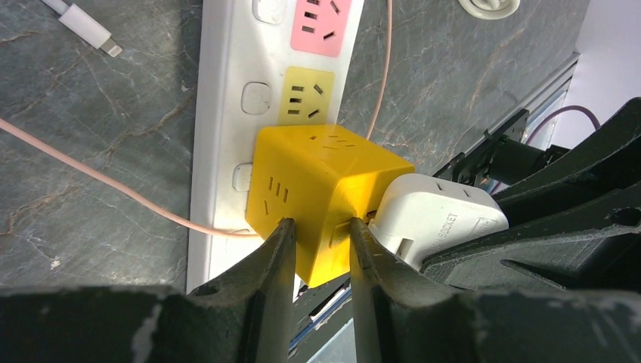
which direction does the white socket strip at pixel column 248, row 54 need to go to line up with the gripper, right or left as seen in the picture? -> right
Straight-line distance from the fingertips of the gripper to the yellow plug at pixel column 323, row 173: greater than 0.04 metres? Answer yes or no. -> No.
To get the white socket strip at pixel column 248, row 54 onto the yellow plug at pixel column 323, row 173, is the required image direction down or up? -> down
